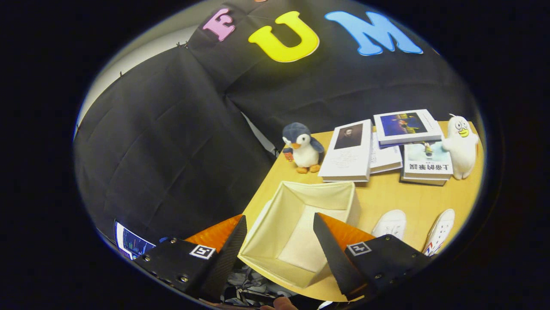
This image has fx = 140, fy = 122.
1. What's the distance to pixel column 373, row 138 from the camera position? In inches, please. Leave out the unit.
16.8
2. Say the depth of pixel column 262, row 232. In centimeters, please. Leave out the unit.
30.9
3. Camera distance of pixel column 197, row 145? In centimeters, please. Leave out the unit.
78.9
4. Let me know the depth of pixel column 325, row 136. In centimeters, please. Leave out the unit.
74.4
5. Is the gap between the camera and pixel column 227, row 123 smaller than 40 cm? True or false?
false
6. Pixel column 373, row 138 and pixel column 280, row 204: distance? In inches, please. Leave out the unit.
16.2
